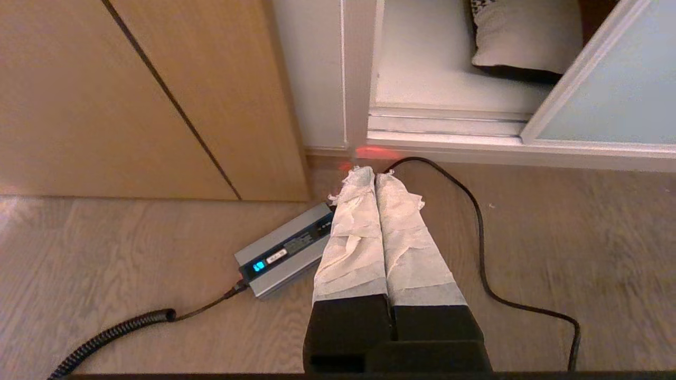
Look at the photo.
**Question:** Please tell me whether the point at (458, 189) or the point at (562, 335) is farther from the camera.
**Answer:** the point at (458, 189)

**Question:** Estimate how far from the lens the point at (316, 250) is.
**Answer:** 693 mm

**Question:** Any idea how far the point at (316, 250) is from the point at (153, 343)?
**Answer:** 366 mm

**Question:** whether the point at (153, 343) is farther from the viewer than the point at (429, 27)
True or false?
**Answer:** false

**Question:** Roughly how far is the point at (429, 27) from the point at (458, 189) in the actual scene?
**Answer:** 458 mm

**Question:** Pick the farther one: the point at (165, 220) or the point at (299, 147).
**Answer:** the point at (165, 220)

